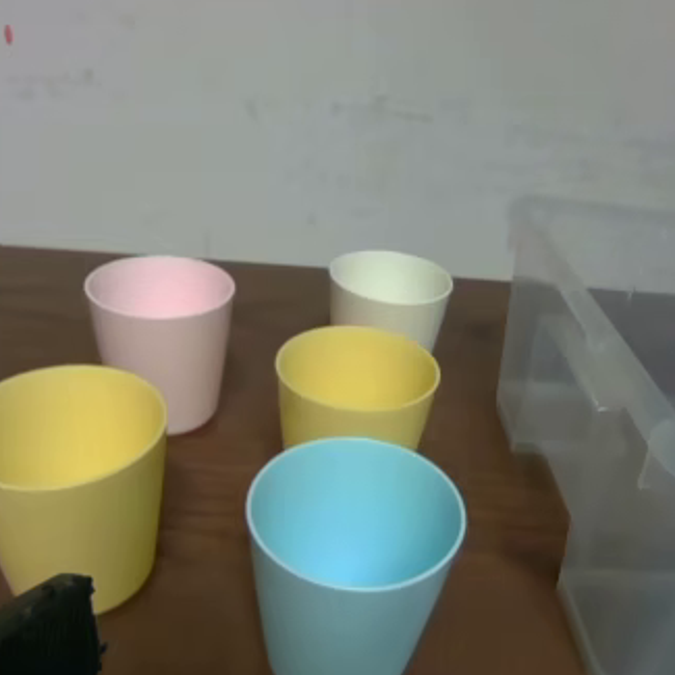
From the tips of the fingers, how far forward along the approach axis is the ribbed yellow cup at [57, 437]? 18 cm.
fingertips to the blue cup at [356, 509] under 30 cm? Yes.
left shift needed to align gripper with the ribbed yellow cup at [57, 437]? Yes.
